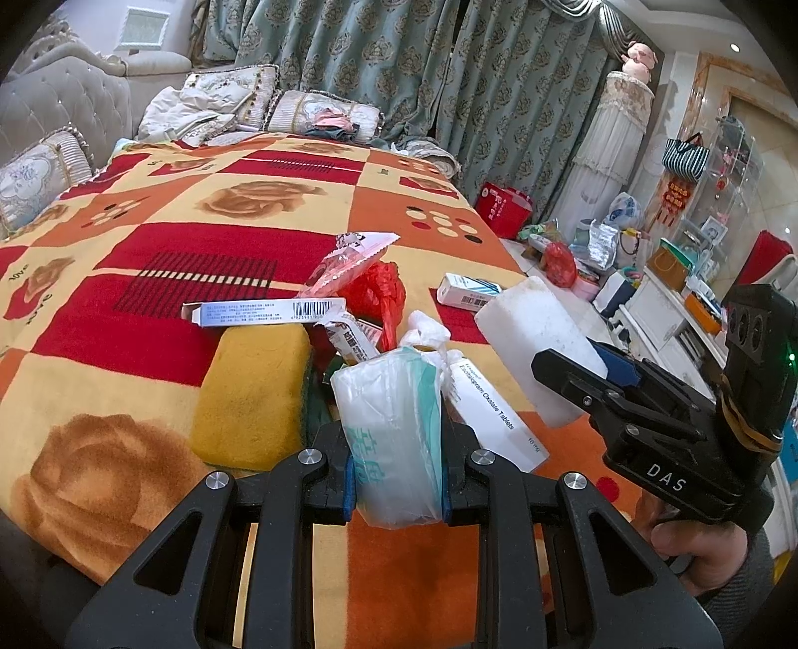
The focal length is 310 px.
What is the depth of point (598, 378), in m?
0.129
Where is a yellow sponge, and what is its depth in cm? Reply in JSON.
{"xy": [248, 418], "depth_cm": 14.7}
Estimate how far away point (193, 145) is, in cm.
104.8
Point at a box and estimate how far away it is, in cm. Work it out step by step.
Location: (458, 291)
Endpoints: (465, 309), (471, 279)
Span in the image = √((471 - 465)² + (309 - 279)²) = 31 px
Physical span ≈ 3.5 cm
Distance = focal length × physical span / span in the image = 310 × 3.5 / 31 = 35.0 cm
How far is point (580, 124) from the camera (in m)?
1.756
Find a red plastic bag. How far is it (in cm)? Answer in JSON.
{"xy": [558, 260], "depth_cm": 181.8}
